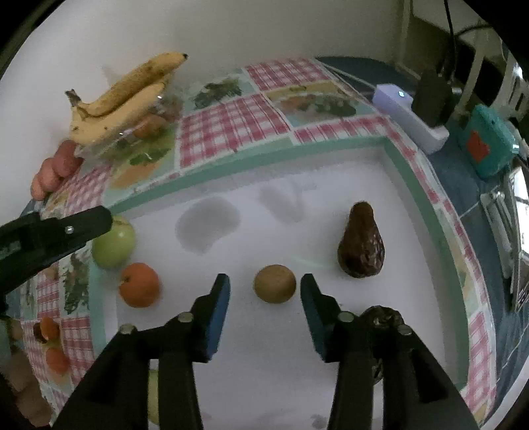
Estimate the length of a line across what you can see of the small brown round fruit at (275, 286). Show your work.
Real size ≈ 2.5 cm
Edges: (275, 264), (275, 303)
Apparent size = 303 - 264 = 39 px
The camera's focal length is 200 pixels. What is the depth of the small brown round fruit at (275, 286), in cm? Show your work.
Depth = focal length * real size / apparent size = 200 * 2.5 / 39 = 12.8 cm
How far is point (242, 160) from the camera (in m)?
0.16
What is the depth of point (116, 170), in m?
0.23
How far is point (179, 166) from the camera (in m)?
0.20
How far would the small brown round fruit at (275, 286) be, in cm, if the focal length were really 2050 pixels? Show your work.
Depth = focal length * real size / apparent size = 2050 * 2.5 / 39 = 131.4 cm
